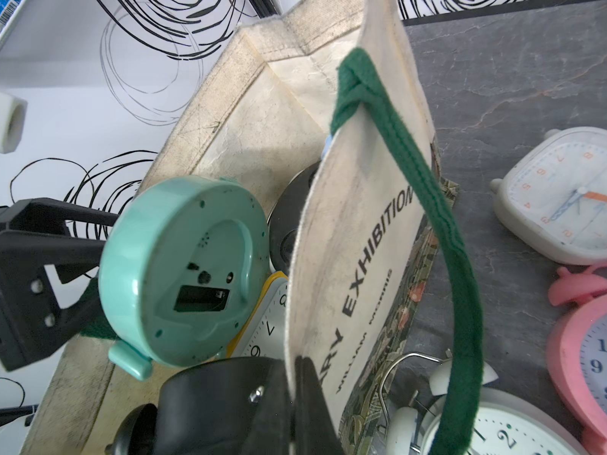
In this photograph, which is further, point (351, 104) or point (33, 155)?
point (33, 155)

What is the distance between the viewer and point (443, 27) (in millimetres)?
395

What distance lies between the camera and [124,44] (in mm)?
457

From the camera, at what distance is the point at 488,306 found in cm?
24.7

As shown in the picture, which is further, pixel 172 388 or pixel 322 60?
pixel 322 60

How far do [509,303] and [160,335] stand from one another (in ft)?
0.94

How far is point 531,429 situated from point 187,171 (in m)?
0.31

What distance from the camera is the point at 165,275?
0.14 m

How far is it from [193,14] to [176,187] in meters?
0.56

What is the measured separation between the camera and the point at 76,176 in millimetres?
470

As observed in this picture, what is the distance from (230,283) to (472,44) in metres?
0.43

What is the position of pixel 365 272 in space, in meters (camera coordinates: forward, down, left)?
(0.119, 0.019, -0.028)

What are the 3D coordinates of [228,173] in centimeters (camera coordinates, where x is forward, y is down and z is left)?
(24.7, -5.0, 7.4)

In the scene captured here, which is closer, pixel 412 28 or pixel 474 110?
pixel 474 110

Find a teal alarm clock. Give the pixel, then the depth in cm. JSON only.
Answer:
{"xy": [186, 267], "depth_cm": 15.3}

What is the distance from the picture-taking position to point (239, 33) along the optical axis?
7.55 inches

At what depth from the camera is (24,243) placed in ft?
0.40

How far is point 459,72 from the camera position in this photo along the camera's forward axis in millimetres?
352
